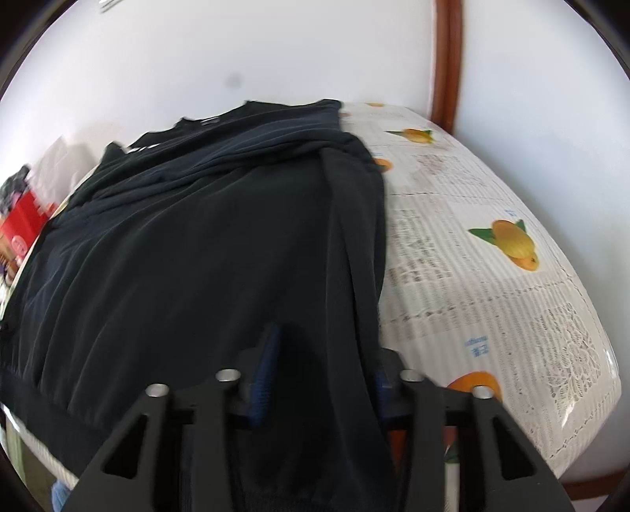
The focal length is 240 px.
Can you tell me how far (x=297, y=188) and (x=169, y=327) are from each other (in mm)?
133

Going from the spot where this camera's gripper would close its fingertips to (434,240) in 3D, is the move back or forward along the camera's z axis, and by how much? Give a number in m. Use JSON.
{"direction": "forward", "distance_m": 0.034}

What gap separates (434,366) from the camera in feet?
0.352

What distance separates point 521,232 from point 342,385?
0.705 ft

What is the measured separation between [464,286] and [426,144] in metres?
0.241

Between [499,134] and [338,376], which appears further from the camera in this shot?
[499,134]

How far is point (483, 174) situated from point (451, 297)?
212 mm

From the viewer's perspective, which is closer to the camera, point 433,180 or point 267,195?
point 267,195

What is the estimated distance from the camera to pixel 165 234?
0.504 ft

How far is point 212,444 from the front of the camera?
0.041 metres

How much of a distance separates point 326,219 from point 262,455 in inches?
5.47

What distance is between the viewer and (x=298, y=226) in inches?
6.12

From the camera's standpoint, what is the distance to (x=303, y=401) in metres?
0.093

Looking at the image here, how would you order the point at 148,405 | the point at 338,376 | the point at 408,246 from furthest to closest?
the point at 408,246
the point at 338,376
the point at 148,405

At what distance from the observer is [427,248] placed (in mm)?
158

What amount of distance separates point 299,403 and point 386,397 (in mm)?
44

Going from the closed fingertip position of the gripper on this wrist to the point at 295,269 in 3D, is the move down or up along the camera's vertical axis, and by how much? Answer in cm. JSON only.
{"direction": "up", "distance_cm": 3.5}

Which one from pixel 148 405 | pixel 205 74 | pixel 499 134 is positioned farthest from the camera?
pixel 205 74

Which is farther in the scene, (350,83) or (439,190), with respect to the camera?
(350,83)

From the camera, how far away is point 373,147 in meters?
0.270

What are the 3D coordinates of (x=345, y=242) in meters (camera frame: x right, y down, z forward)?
(0.014, -0.013, 0.132)

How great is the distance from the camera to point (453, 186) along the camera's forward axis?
0.212 metres

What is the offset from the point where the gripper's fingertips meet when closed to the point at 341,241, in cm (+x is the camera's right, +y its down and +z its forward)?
(1.1, -5.1, 0.5)

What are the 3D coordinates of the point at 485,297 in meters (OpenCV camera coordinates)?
(0.107, 0.020, 0.129)

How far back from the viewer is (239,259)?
140 millimetres

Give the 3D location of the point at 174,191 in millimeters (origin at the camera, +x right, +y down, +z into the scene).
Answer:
(-146, -76, 204)

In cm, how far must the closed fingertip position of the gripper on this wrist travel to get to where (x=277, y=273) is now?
4.1
